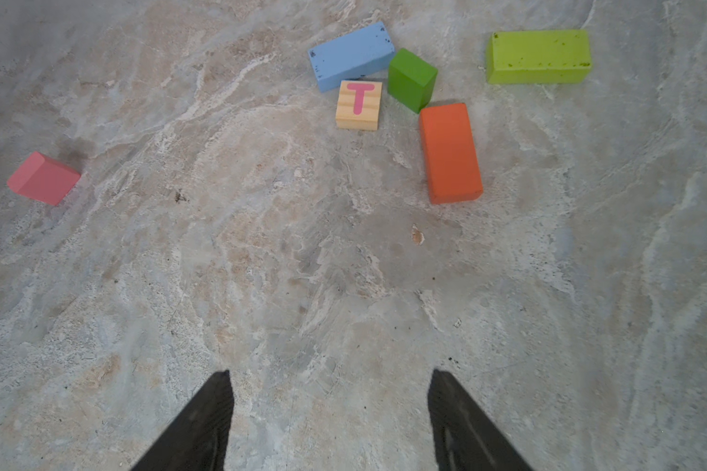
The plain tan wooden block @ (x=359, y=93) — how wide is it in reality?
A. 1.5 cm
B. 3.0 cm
B

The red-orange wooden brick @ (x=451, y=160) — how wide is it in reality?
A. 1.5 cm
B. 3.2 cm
B

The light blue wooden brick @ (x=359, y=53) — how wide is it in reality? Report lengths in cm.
3.3 cm

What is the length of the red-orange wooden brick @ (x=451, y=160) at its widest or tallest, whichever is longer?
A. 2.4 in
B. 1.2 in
A

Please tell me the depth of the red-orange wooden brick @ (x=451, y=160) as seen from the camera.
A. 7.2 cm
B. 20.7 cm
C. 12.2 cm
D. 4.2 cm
B

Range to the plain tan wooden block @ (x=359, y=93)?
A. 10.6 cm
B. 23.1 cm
B

